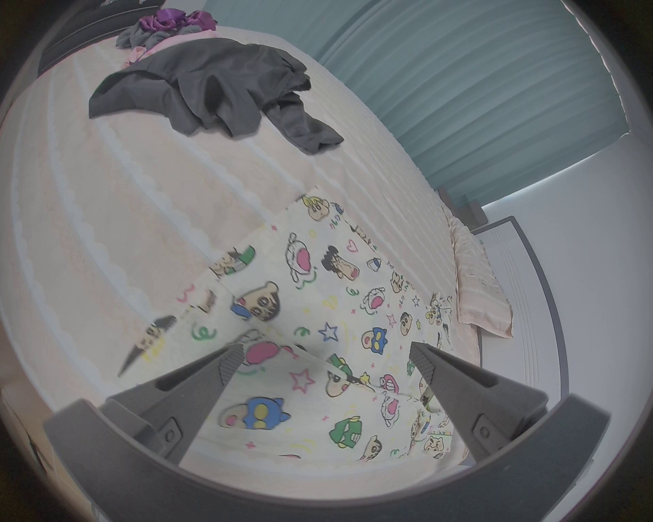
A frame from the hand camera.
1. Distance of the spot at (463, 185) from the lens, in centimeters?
122.8 cm
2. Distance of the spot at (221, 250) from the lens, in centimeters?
15.8 cm
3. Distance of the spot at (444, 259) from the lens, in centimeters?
62.2 cm
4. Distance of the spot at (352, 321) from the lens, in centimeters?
23.1 cm
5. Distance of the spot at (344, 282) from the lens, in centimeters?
24.2 cm
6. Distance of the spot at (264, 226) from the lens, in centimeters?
19.3 cm
